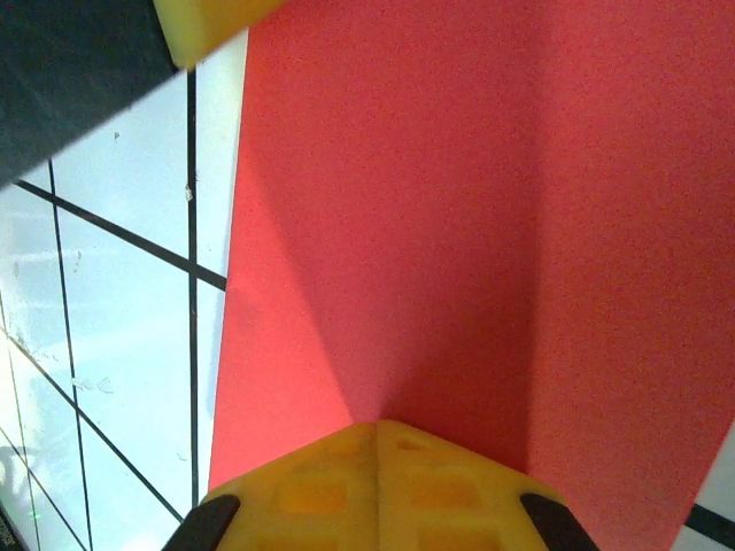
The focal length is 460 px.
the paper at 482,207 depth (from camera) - 7 cm.
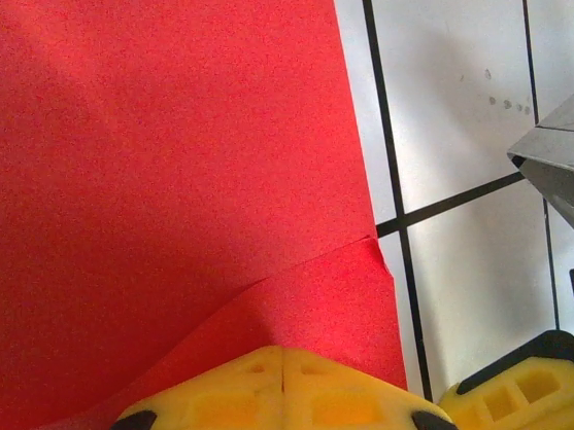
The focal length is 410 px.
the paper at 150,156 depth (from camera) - 8 cm.
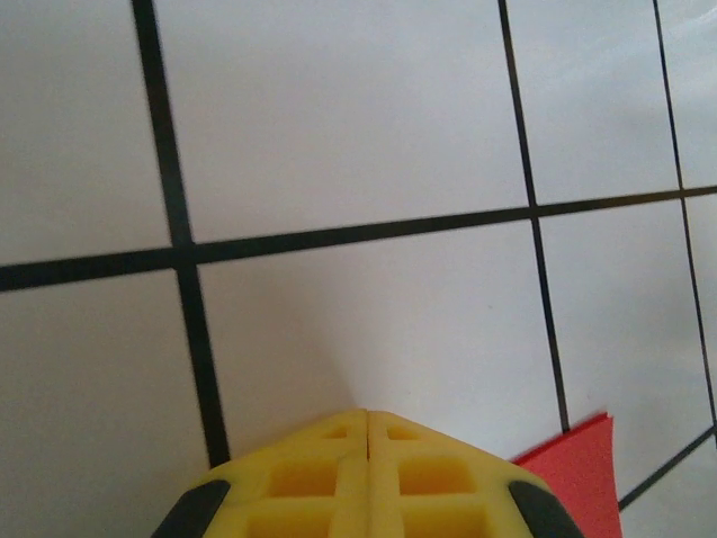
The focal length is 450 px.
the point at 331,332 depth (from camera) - 9 cm.
